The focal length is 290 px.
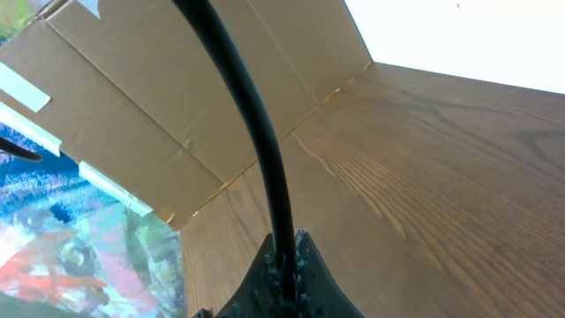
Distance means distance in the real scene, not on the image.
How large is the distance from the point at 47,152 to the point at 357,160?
75.5cm

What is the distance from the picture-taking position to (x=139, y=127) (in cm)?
75.3

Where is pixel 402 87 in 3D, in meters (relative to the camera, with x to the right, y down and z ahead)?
(0.309, -0.176, 0.721)

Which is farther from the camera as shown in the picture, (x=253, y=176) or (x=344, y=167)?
(x=253, y=176)

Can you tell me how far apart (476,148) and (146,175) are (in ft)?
2.58

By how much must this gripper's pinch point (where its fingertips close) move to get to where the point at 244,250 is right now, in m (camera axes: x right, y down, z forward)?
(-0.080, 0.177, 0.561)

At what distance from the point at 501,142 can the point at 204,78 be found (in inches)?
26.04

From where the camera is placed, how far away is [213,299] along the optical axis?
611 millimetres

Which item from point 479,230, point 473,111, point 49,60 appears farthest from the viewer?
point 49,60

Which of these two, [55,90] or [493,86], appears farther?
[55,90]

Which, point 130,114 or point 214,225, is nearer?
point 130,114

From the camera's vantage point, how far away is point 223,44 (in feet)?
0.23

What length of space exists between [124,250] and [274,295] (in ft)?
3.20

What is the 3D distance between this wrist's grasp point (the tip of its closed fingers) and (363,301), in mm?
400

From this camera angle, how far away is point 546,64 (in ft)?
1.49

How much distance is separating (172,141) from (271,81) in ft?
1.06

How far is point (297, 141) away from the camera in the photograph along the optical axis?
0.83 m

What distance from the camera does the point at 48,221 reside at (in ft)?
2.54

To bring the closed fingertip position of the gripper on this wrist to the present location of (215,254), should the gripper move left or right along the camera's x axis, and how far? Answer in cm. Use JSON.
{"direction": "left", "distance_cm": 15.8}

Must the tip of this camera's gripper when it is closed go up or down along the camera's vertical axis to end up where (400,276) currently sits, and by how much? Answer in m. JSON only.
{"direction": "down", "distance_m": 0.141}

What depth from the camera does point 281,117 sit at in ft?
2.86

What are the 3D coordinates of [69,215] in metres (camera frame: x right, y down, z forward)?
(-0.583, 0.161, 0.786)

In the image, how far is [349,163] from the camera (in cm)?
64.8

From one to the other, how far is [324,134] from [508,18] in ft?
1.44

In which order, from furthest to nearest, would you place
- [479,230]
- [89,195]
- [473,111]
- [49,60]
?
[89,195]
[49,60]
[473,111]
[479,230]

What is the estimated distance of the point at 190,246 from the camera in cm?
79.3

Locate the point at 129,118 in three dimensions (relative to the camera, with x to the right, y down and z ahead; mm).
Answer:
(-388, -100, 736)
